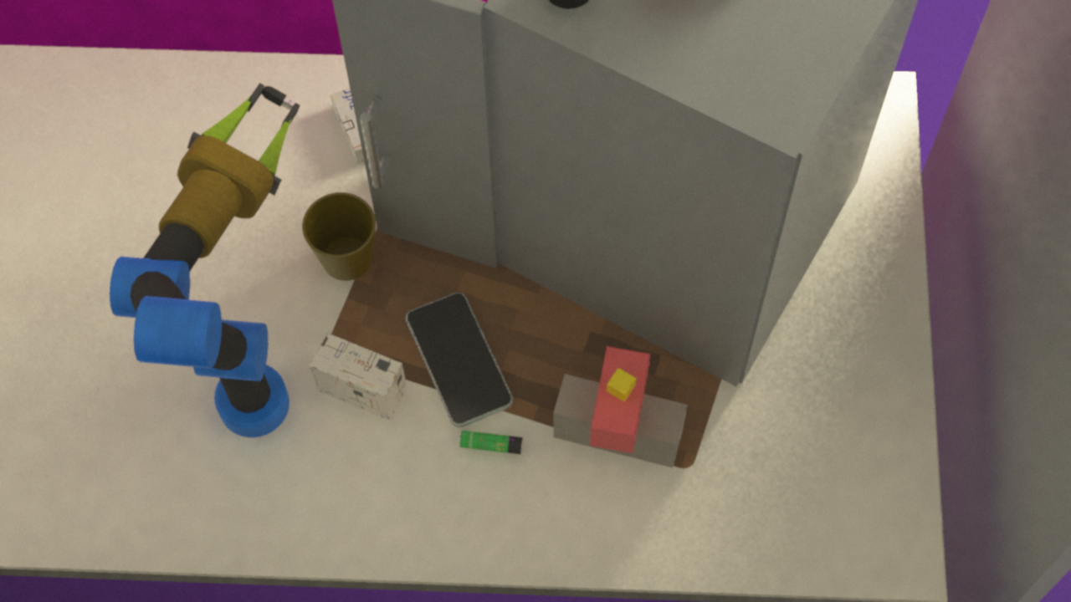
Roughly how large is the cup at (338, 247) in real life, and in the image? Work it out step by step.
Physical span ≈ 9.5 cm
Endpoints: (338, 192), (338, 279)
Span in the image = 279 − 192 = 87 px
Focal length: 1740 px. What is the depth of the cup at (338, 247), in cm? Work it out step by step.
Distance = focal length × physical span ÷ span in the image = 1740 × 9.5 ÷ 87 = 190.0 cm
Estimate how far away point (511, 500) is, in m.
1.818
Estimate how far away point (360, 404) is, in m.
1.849
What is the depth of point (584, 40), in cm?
146.9
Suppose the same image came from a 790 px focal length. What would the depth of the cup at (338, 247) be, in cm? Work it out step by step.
Distance = focal length × physical span ÷ span in the image = 790 × 9.5 ÷ 87 = 86.3 cm
